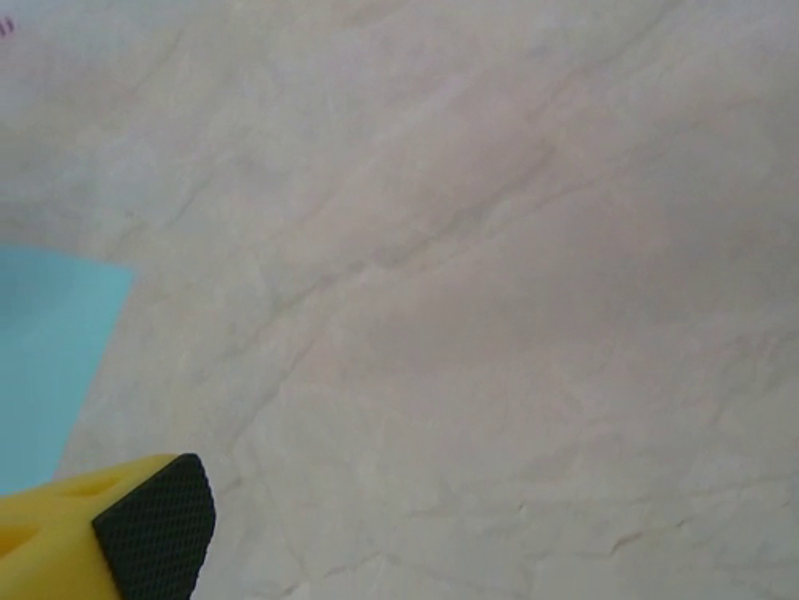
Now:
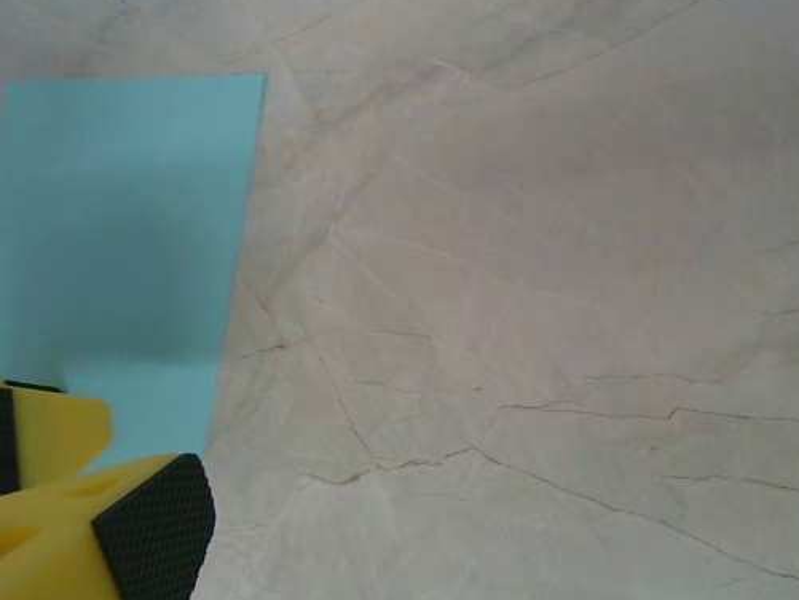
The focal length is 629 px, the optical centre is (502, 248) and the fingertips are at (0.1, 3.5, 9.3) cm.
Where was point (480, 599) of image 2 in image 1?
out of view
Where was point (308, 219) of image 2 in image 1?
[265, 379]
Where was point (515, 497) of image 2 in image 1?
[412, 589]
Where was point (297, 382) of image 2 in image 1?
[249, 512]
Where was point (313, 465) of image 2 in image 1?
[257, 584]
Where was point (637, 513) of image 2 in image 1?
[498, 590]
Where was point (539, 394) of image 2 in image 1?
[429, 502]
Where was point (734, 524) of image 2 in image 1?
[565, 590]
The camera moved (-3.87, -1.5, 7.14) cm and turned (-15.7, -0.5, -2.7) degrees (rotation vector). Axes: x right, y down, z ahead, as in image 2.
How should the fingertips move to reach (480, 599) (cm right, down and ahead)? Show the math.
Same point in image 1: out of view, so can't triangulate
Estimated depth: about 18.1 cm
Right of the camera = (x - centre x) * depth / focal length = (480 - 502) * 18.1 / 629 = -0.6 cm
Down from the camera = (y - centre y) * depth / focal length = (599 - 248) * 18.1 / 629 = 10.1 cm
Offset = (right, down, depth) - fingertips = (-0.6, 10.1, 18.1) - (0.1, 3.5, 9.3) = (-0.7, 6.6, 8.8) cm
Would closing now pinch that exact spot? no
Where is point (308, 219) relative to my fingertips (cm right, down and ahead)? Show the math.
Same point in image 1: (265, 379)
Lens distortion: small
Corrected for the turn = (265, 379) rotated by (15.7, 0.5, 2.7) degrees = (273, 194)
Shift in x = 273 - 308 = -35 px
Pixels from centre = 273 - 502 = -229 px
Depth = (focal length * move right - pixels from centre * move ahead) / shift = (629 * (-3.87) - (-229) * 7.14) / (-35) = (-2434.23 - (-1635.06)) / (-35) = -799.17 / (-35) = 22.8 cm
Right of the camera = (x - centre x) * depth / focal length = (308 - 502) * 22.8 / 629 = -7.0 cm
Down from the camera = (y - centre y) * depth / focal length = (219 - 248) * 22.8 / 629 = -1.1 cm
Offset = (right, down, depth) - fingertips = (-7.0, -1.1, 22.8) - (0.1, 3.5, 9.3) = (-7.1, -4.6, 13.5) cm
Would closing now pinch that exact spot? no
